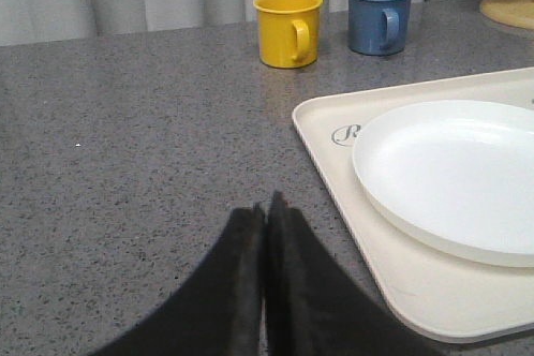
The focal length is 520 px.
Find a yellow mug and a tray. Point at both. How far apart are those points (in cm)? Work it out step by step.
Yellow mug: pixel (287, 11), depth ≈ 55.0 cm
Tray: pixel (453, 299), depth ≈ 29.6 cm
Offset across the image ≈ 23.3 cm
Depth offset = 55.0 - 29.6 = 25.4 cm
Total distance = √(offset across the image² + depth offset²) = √(23.3² + 25.4²) = 34.5 cm
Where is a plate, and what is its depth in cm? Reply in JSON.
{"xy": [490, 182], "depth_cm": 38.4}
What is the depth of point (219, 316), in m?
0.07
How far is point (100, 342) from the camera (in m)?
0.28
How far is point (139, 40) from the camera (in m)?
0.69
